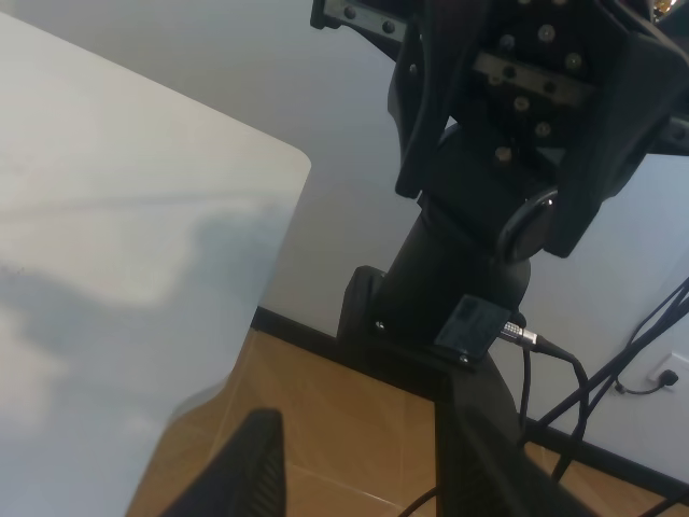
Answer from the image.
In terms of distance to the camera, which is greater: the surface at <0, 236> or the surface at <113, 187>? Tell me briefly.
The surface at <113, 187> is the farther one.
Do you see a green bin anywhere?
No
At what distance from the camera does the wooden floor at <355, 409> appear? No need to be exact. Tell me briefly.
154 cm, roughly.
